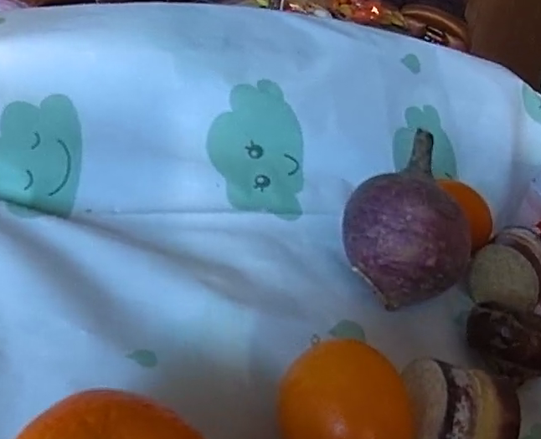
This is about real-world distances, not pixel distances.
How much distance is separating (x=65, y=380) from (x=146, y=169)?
0.10 m

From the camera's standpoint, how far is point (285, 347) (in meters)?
0.16

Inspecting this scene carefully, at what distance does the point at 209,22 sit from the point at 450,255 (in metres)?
0.15

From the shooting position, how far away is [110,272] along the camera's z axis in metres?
0.17

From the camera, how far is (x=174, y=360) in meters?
0.14

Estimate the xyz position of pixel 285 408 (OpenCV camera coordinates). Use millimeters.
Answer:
(5, 48, 126)

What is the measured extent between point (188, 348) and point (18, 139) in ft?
0.37

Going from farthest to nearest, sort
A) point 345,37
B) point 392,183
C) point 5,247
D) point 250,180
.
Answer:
point 345,37
point 250,180
point 392,183
point 5,247

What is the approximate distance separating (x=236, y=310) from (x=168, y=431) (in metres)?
0.07

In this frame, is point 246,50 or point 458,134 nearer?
point 246,50

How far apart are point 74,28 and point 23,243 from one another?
10.9cm

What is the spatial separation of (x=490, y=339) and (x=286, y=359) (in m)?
0.08

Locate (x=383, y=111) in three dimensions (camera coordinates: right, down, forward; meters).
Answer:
(0.059, -0.056, 0.255)

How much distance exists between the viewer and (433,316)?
0.20 m

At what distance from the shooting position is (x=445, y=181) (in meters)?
0.23

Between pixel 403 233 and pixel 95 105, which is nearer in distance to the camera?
pixel 403 233

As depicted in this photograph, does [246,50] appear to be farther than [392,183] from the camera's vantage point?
Yes

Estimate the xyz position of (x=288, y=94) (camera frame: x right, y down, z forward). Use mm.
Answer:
(11, -58, 235)

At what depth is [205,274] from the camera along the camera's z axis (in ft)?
0.58

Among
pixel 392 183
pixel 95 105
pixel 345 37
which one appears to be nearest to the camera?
pixel 392 183

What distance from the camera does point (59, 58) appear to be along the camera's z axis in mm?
203

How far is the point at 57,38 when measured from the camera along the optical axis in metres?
0.21

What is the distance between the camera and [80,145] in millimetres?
199
